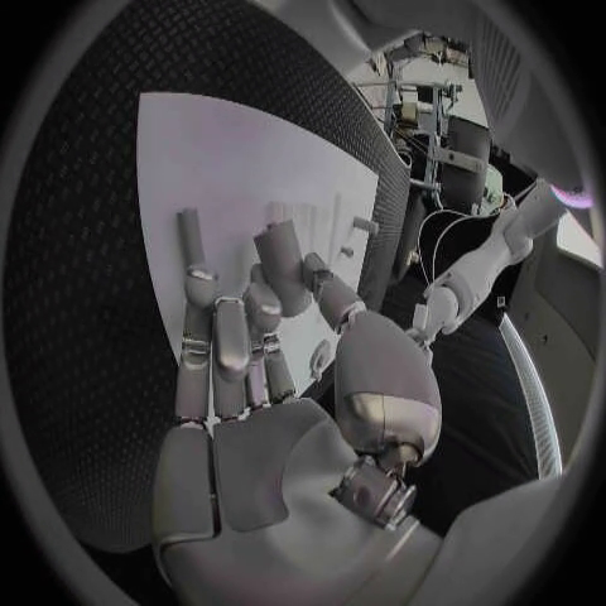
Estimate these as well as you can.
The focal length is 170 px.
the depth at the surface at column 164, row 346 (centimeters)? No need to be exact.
about 12 centimeters

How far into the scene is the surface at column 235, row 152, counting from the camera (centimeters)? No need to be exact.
about 11 centimeters

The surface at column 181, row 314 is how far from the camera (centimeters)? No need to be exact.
about 12 centimeters

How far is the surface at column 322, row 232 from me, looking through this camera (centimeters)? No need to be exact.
about 22 centimeters

